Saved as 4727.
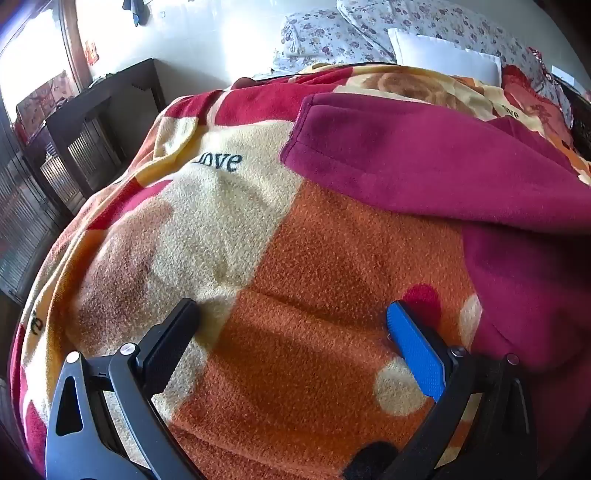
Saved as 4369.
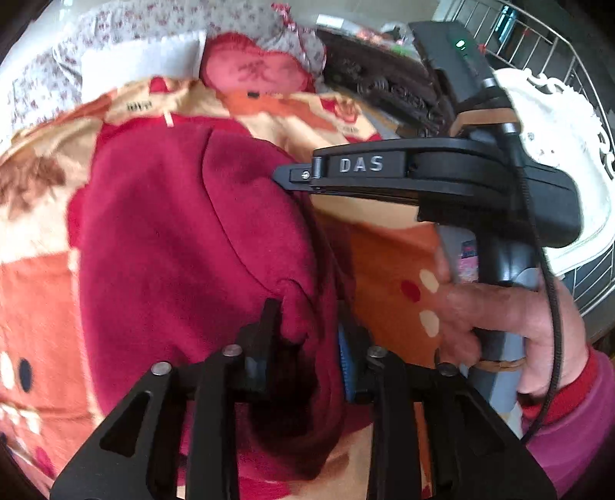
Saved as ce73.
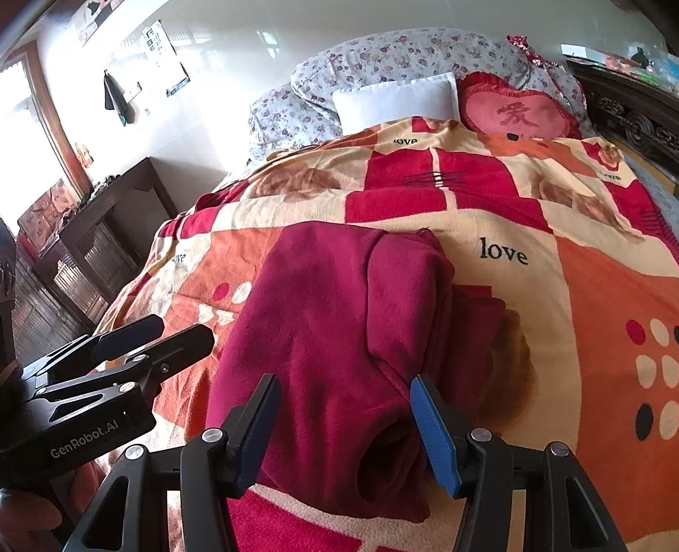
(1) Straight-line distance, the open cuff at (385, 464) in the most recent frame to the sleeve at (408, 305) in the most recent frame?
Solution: 11 centimetres.
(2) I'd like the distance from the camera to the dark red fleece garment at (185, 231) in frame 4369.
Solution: 13 centimetres.
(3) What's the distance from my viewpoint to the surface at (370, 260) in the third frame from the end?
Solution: 11 centimetres.
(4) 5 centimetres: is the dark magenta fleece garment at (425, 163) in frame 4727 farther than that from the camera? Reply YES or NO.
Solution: YES.
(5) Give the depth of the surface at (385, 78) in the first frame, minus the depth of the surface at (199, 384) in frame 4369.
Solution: 15 centimetres.
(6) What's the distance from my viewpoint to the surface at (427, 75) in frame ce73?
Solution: 73 centimetres.
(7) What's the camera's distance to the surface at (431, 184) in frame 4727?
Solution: 10 centimetres.
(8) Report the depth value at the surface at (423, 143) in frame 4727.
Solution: 11 centimetres.
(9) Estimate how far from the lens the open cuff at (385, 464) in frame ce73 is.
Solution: 13 centimetres.
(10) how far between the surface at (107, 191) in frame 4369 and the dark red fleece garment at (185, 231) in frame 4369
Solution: 8 centimetres.
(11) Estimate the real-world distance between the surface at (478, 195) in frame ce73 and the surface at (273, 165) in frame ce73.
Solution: 41 centimetres.
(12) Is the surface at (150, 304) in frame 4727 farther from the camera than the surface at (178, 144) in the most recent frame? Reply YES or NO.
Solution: NO.
